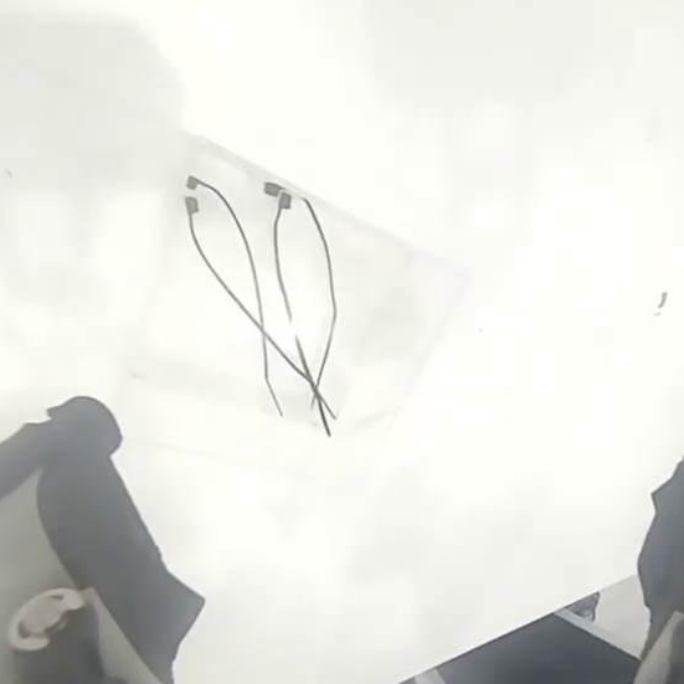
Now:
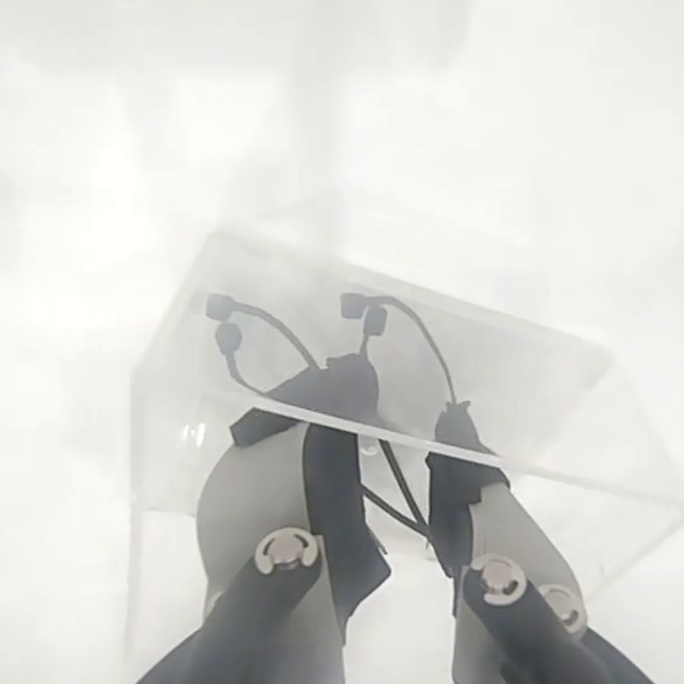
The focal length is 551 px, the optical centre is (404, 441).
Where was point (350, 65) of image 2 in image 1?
[278, 50]
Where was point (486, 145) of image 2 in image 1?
[345, 105]
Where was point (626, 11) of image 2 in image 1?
[405, 50]
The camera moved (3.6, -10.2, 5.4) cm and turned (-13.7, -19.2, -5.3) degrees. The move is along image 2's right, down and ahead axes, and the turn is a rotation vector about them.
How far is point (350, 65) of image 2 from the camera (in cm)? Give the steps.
Same point in image 1: (278, 50)
Lens distortion: small
With the camera's turn undone = (278, 50) rotated by (13.7, 19.2, 5.3) degrees = (510, -191)
Parallax in y = -191 - 65 = -256 px
Pixels from centre = -191 - 441 = -632 px
Depth = (focal length * move down - pixels from centre * move ahead) / parallax = (551 * (-10.2) - (-632) * 5.4) / (-256) = (-5620.2 - (-3412.8)) / (-256) = -2207.4 / (-256) = 8.6 cm
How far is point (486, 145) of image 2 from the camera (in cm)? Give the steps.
Same point in image 1: (345, 105)
Lens distortion: small
With the camera's turn undone = (345, 105) rotated by (13.7, 19.2, 5.3) degrees = (587, -125)
Parallax in y = -125 - 145 = -270 px
Pixels from centre = -125 - 441 = -566 px
Depth = (focal length * move down - pixels from centre * move ahead) / parallax = (551 * (-10.2) - (-566) * 5.4) / (-270) = (-5620.2 - (-3056.4)) / (-270) = -2563.8 / (-270) = 9.5 cm
